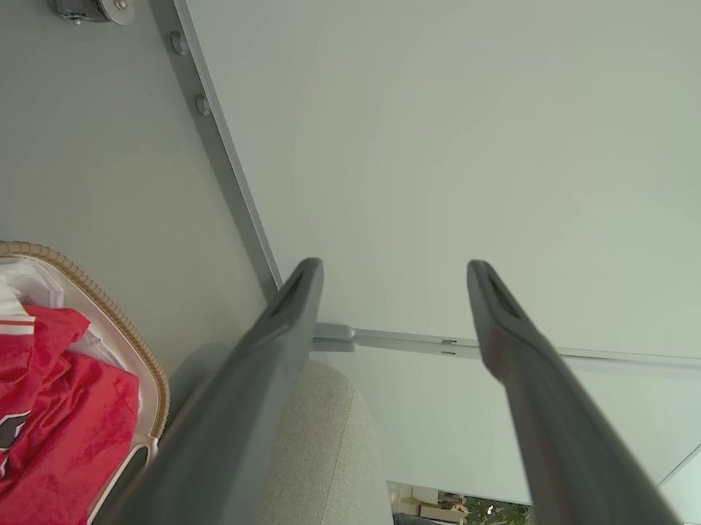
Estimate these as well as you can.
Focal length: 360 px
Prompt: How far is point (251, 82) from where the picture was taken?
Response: 0.578 meters.

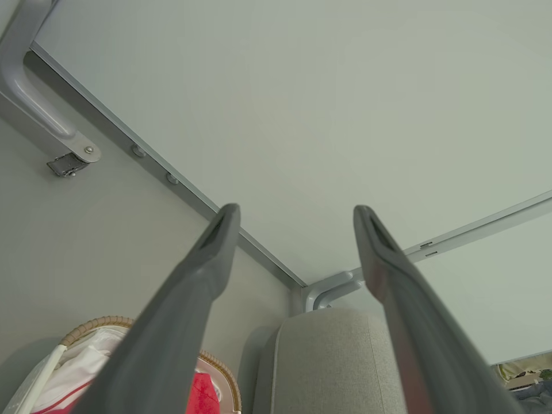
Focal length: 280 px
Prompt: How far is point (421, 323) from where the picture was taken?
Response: 0.060 meters.

